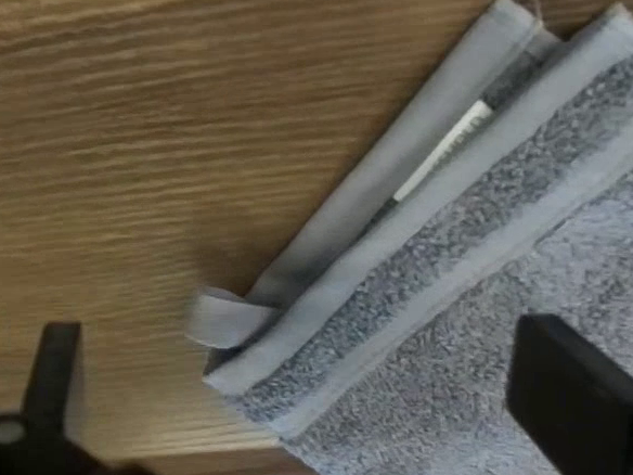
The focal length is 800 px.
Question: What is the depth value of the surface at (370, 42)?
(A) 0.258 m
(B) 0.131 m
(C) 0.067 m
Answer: A

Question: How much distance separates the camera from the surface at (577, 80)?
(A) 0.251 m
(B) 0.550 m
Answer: A

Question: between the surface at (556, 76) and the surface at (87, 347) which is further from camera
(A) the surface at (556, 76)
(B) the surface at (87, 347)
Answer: B

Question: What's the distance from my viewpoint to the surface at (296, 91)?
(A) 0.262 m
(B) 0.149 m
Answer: A

